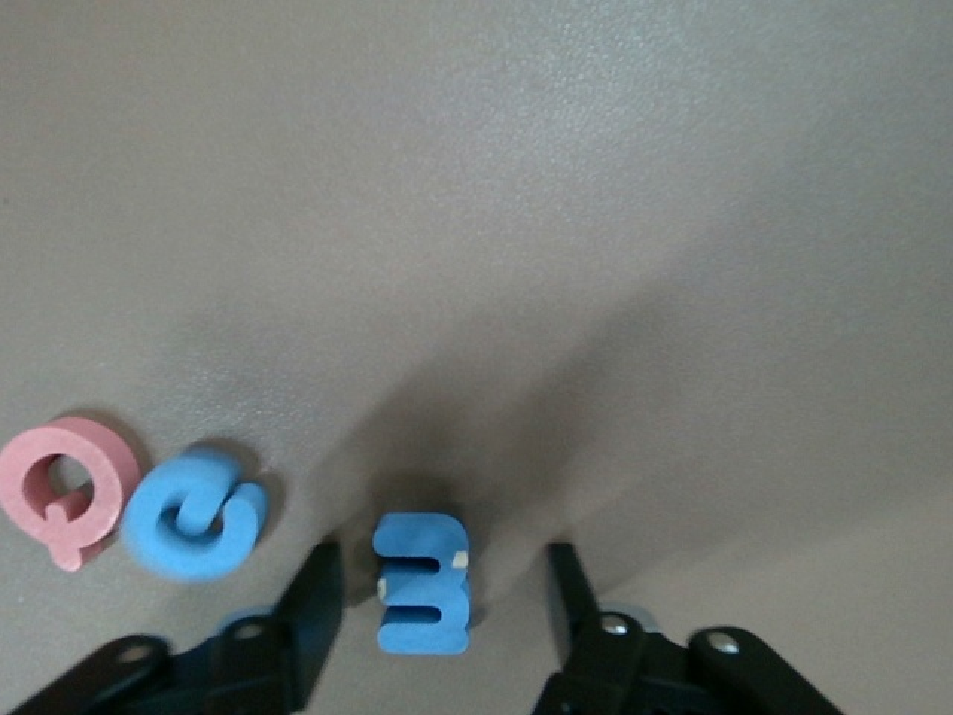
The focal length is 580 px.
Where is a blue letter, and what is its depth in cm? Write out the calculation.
Position in the image: (425, 581)
Edge pixels: (377, 583), (469, 583)
Apparent span = 469 - 377 = 92 px
Physical span ≈ 2.4 cm
Depth = focal length * physical span / apparent span = 580 * 2.4 / 92 = 15.1 cm
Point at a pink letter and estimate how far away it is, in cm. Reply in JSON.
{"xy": [60, 486], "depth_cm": 15.1}
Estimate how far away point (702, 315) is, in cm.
14.0
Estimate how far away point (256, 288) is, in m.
0.141
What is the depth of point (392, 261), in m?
0.139
